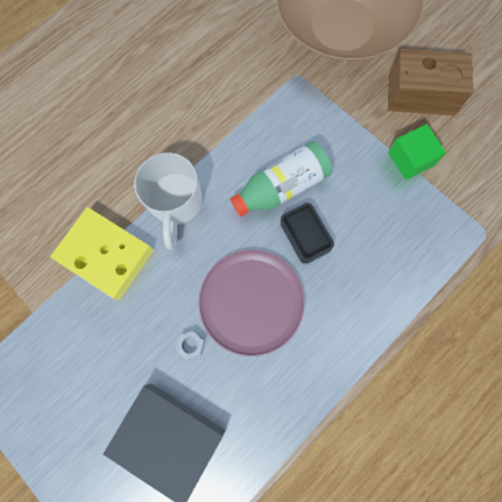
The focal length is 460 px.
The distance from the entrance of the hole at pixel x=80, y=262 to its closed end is 2.0 cm.
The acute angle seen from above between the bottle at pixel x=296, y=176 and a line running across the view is 31 degrees.
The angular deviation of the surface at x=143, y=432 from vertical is 90 degrees.
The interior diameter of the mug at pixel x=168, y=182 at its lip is 7.9 cm.
